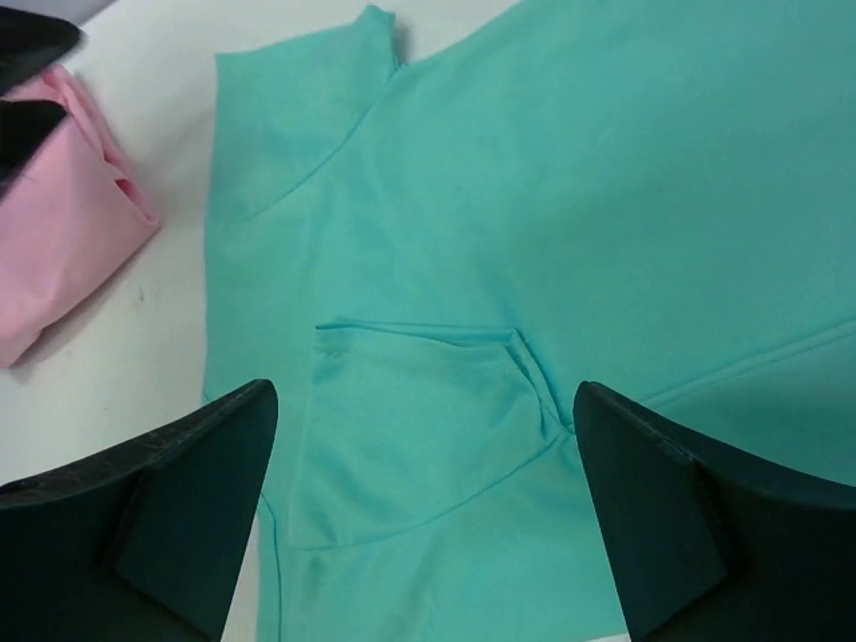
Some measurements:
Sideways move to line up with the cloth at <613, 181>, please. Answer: Right 10.3 cm.
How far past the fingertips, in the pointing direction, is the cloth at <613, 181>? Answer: 15.5 cm.
